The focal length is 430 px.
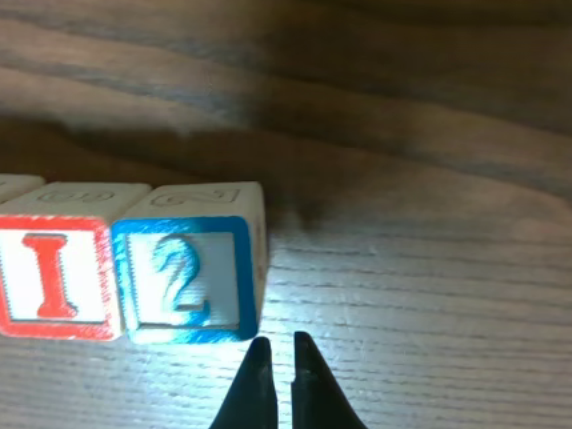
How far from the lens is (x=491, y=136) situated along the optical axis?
0.365 ft

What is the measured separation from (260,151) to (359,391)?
0.08 metres

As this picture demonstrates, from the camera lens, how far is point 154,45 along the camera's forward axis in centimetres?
10.7

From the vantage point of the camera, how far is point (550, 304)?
12.4 centimetres

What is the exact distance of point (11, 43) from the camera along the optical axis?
0.11m

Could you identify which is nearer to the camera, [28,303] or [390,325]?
[28,303]

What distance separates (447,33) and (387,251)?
0.06m

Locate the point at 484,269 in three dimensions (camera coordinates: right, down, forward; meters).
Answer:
(0.055, 0.015, 0.122)

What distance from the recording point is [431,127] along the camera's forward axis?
11.1 centimetres

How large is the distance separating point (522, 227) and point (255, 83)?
0.264 feet

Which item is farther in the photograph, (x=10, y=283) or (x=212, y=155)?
(x=212, y=155)

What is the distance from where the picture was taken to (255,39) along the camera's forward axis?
106 millimetres

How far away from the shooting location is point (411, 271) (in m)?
0.12

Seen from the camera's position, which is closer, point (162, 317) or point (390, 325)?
point (162, 317)

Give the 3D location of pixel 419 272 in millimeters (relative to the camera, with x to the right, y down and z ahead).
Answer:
(37, 16, 122)

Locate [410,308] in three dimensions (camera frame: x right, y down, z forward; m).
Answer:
(0.036, 0.027, 0.126)

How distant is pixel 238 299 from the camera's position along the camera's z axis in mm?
93

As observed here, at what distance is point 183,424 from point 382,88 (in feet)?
0.40

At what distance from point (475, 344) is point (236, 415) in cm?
9.1

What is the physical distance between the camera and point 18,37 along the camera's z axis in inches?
4.21

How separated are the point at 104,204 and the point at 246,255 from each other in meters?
0.04
